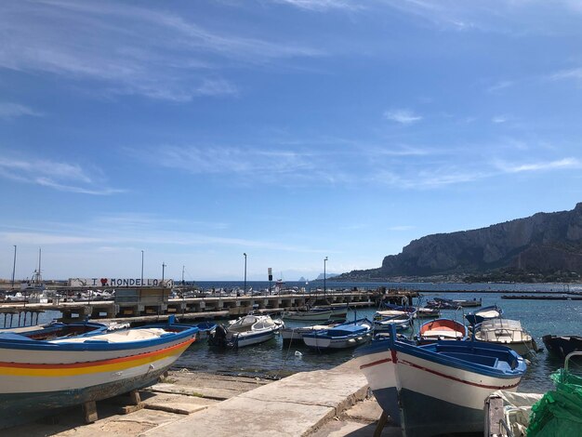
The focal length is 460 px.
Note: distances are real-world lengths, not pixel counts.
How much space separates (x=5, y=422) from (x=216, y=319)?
38209mm

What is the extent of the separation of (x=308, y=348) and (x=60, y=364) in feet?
64.7

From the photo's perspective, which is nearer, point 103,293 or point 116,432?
point 116,432

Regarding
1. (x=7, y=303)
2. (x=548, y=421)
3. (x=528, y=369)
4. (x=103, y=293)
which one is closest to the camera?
(x=548, y=421)

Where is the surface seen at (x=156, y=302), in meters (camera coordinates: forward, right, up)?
(41.88, -12.26, -7.68)

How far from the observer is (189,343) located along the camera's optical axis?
1323cm

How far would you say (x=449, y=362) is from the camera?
752 centimetres

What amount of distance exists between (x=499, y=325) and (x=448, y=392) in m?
20.4

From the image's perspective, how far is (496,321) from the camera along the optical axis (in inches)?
1034

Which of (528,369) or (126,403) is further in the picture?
(528,369)

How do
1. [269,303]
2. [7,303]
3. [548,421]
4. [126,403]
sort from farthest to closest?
1. [269,303]
2. [7,303]
3. [126,403]
4. [548,421]

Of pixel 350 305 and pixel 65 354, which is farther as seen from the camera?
pixel 350 305

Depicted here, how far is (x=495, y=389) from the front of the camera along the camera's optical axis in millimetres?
8078

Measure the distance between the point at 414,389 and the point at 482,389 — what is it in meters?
1.30

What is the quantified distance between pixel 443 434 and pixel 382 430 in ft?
3.45

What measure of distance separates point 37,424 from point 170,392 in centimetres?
336

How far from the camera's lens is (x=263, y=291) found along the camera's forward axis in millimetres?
70812

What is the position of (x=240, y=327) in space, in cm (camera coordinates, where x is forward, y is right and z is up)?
(2905, -321, -692)

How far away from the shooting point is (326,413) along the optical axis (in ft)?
28.4

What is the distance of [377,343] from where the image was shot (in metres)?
8.00

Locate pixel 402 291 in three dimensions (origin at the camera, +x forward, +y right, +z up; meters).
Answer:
(78.31, 18.96, -12.46)

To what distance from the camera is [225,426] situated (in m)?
7.94

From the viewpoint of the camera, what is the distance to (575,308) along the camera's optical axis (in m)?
75.4
